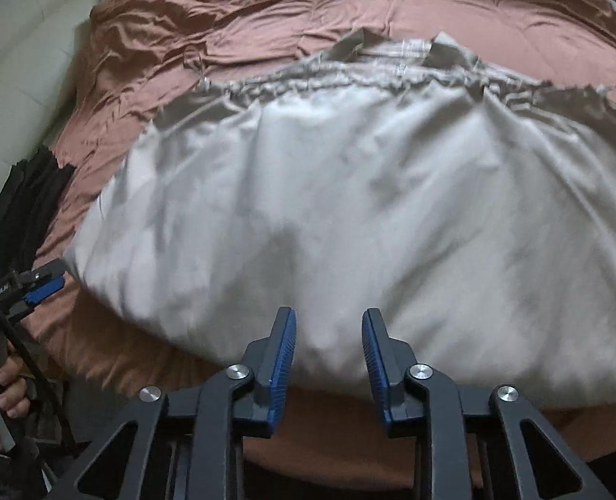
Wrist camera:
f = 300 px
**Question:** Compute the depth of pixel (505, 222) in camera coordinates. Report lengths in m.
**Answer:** That's 0.156 m.

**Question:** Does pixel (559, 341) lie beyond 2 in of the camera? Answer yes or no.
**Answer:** Yes.

